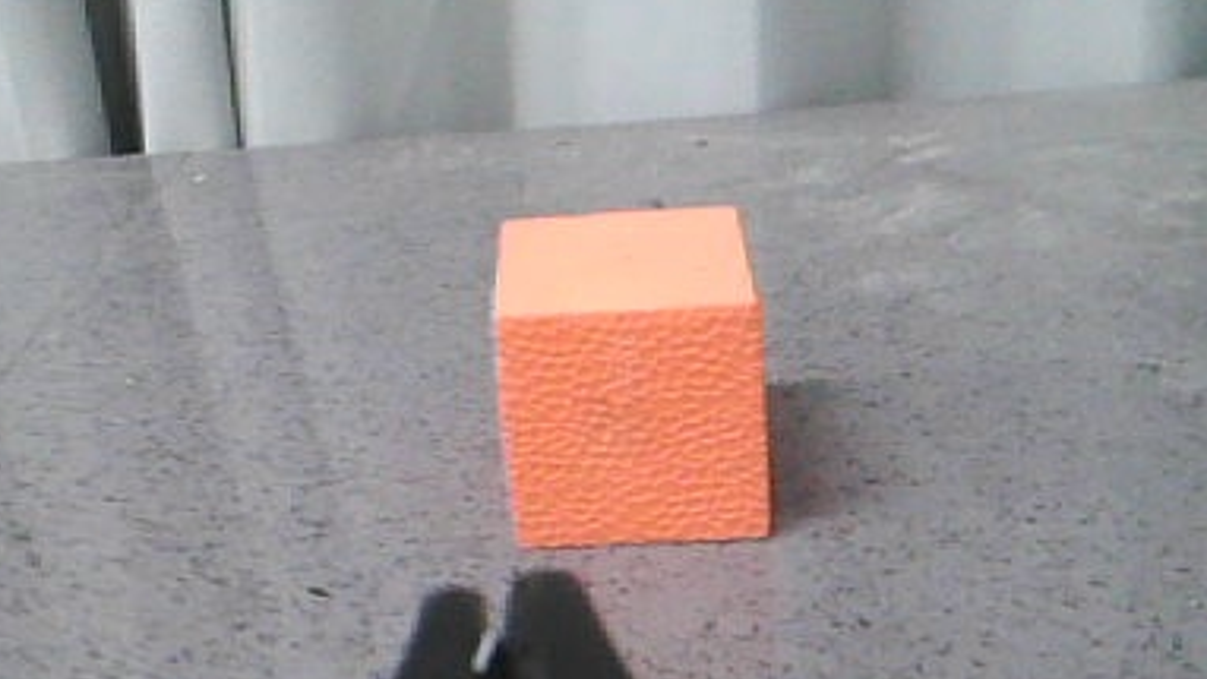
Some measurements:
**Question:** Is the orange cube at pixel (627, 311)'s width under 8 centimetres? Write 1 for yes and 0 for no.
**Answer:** 1

